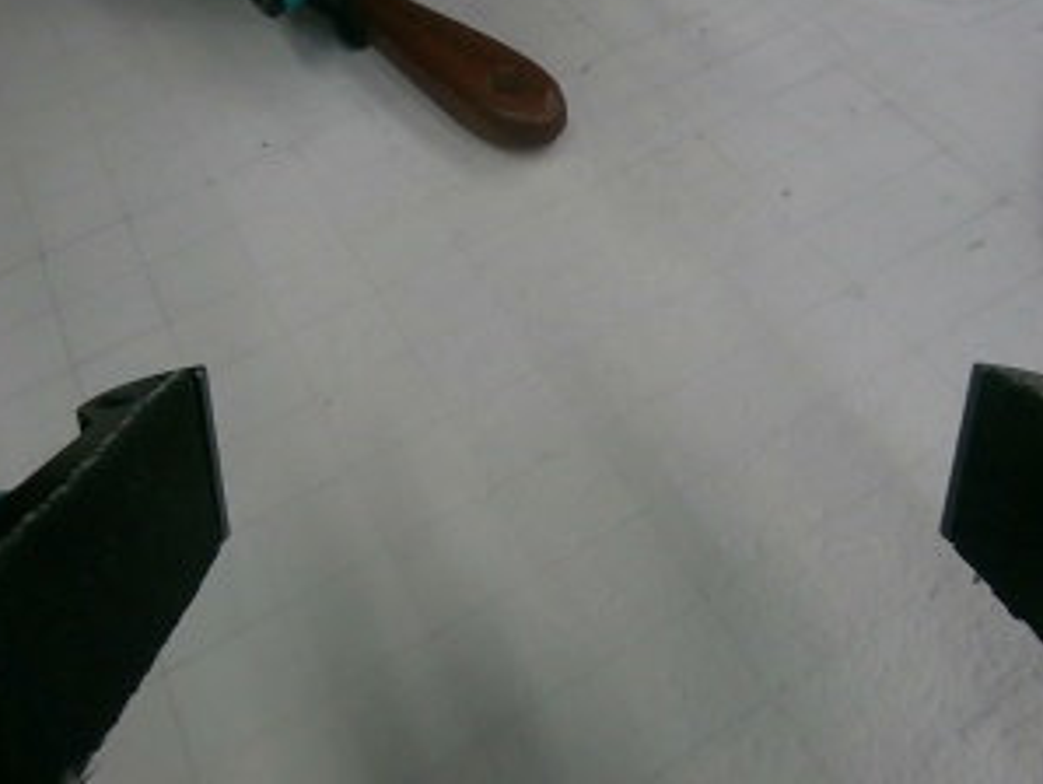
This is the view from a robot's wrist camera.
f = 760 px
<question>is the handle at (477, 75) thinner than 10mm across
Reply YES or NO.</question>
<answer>NO.</answer>
